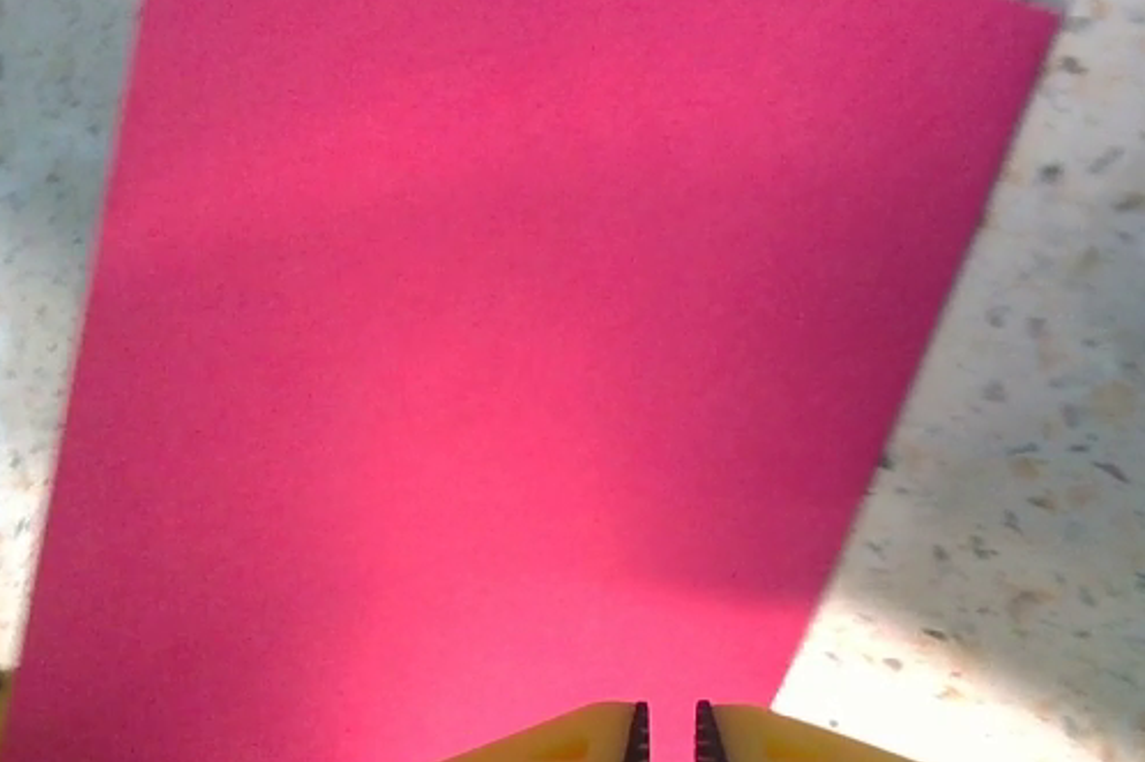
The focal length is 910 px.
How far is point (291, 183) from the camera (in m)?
0.098
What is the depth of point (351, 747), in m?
0.117
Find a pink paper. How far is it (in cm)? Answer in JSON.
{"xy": [547, 196], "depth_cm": 10.2}
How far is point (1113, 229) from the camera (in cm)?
9.3
